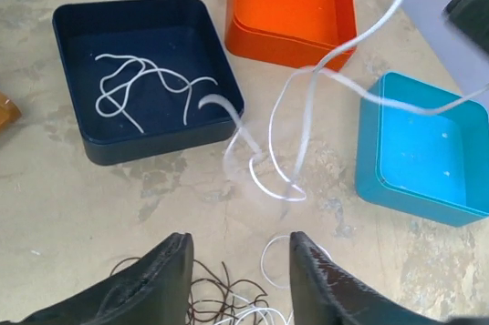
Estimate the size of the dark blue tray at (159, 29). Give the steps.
Real span ≈ 19.3 cm
Opposite edges: (69, 89), (224, 55)
Apparent span = √((224 − 69)² + (89 − 55)²) = 159 px
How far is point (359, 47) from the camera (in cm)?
64.2
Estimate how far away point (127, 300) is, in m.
0.081
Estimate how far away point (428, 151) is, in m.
0.598
